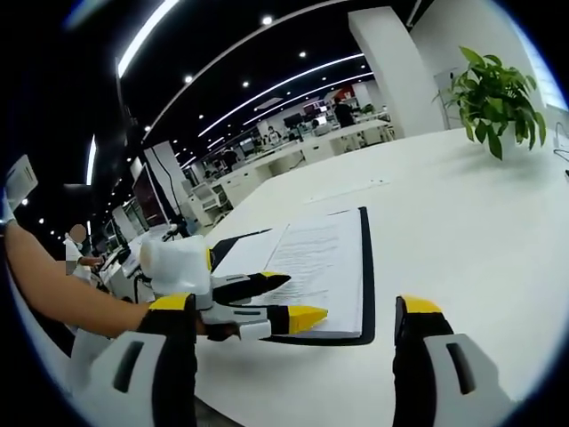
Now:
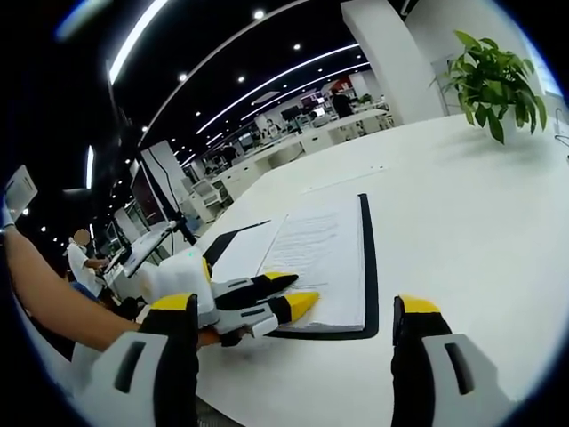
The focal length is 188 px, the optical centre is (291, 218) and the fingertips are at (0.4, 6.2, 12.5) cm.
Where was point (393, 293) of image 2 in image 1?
[394, 294]
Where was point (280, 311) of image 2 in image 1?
[278, 319]
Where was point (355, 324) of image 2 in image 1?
[353, 331]
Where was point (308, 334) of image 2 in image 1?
[306, 339]
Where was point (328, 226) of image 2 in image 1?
[329, 237]
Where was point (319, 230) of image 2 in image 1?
[320, 241]
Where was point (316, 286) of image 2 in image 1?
[315, 295]
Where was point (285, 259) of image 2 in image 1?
[286, 267]
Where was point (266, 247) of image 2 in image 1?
[267, 256]
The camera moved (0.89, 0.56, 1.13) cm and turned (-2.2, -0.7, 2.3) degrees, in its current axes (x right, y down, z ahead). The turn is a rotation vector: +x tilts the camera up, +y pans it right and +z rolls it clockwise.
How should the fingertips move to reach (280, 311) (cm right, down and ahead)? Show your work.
In image 1: (278, 319)
Lens distortion: small
With the camera's turn undone = (278, 319) rotated by (2.2, 0.7, -2.3) degrees = (284, 310)
Shift in x = 284 - 280 = 4 px, too small to triangulate
Depth by eye: about 18.8 cm
Right of the camera: about -1.2 cm
Down from the camera: about 10.2 cm
From the fingertips = (right, down, depth) - fingertips = (-1.2, 10.2, 18.8) - (0.4, 6.2, 12.5) = (-1.6, 4.0, 6.3) cm
Would the fingertips close on that exact spot? no
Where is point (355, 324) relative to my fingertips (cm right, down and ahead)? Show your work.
In image 1: (353, 331)
Lens distortion: too large to triangulate
Depth by eye: about 16.6 cm
Right of the camera: about 6.6 cm
Down from the camera: about 11.1 cm
From the fingertips = (right, down, depth) - fingertips = (6.6, 11.1, 16.6) - (0.4, 6.2, 12.5) = (6.2, 4.9, 4.1) cm
Would the fingertips close on that exact spot? no
